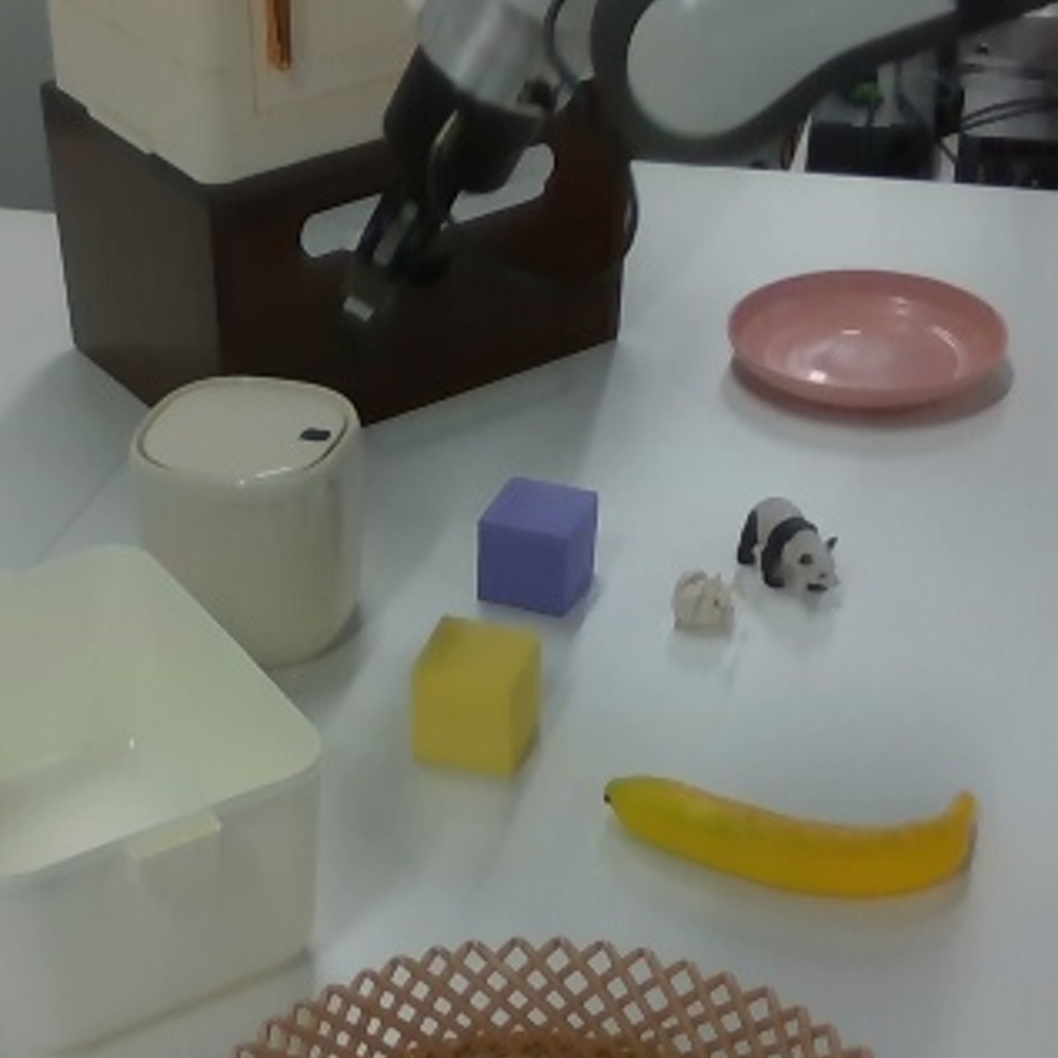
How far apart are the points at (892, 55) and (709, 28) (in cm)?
7.8
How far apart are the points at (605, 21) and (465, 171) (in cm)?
15.4
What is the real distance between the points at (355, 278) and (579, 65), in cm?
16.3
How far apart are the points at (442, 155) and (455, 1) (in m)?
0.077
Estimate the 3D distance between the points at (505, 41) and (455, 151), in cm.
6.7
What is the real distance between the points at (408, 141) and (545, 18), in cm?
9.8
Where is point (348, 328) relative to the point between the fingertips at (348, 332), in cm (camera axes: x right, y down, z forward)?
-0.1, 0.1, -1.7
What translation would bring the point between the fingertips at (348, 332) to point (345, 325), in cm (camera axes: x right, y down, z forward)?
-0.3, -0.1, -1.7
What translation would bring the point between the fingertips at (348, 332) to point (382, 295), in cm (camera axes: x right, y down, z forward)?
1.5, -0.8, -6.7
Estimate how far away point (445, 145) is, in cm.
102.9
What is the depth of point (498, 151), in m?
1.033
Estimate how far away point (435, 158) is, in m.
1.035
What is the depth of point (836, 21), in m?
0.852
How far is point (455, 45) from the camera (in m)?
0.994
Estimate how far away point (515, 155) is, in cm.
104.4
